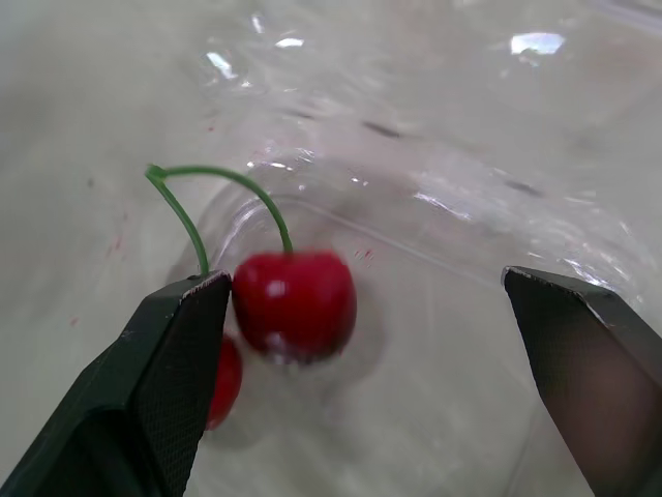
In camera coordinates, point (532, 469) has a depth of 4.1 inches.
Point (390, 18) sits 5.1 inches from the camera.
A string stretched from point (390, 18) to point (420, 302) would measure 3.5 inches.
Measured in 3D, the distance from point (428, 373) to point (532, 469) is 1.4 inches.
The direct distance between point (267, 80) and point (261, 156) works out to 1.0 inches.
